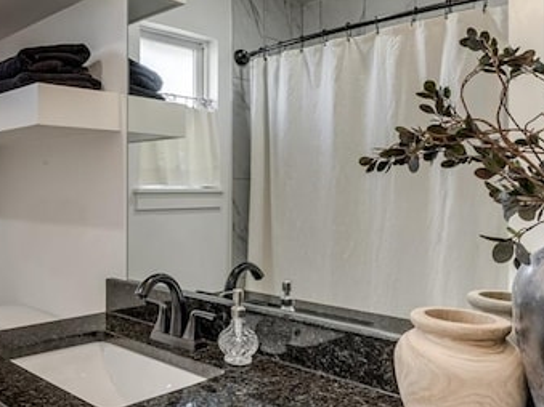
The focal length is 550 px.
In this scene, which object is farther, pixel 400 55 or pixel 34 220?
pixel 34 220

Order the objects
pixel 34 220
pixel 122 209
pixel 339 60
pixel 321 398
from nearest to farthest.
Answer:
1. pixel 321 398
2. pixel 339 60
3. pixel 122 209
4. pixel 34 220

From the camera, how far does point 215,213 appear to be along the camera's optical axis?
4.82ft

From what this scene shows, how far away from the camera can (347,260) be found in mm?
1195

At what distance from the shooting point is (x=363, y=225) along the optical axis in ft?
3.83

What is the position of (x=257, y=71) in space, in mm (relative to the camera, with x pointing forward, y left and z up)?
(1366, 40, 328)

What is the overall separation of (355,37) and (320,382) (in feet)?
2.33

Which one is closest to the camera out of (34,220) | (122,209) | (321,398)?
(321,398)

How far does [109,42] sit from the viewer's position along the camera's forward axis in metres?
1.68

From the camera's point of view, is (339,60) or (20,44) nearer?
(339,60)

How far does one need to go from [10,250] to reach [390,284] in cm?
165

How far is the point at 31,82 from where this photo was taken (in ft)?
4.81

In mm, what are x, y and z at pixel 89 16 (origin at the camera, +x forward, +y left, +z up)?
(1759, 608, 619)

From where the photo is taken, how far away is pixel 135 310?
61.6 inches

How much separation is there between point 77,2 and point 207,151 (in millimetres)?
785

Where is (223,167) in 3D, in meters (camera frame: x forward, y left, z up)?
(1.44, 0.13, 0.10)

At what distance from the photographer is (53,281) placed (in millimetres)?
1911

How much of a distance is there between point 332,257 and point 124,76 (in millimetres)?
873

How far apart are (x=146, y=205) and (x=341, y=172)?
66 cm

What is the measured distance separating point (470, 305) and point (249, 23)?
2.72ft

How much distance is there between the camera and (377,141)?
3.74 ft

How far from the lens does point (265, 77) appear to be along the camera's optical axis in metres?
1.36

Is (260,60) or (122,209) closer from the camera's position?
(260,60)
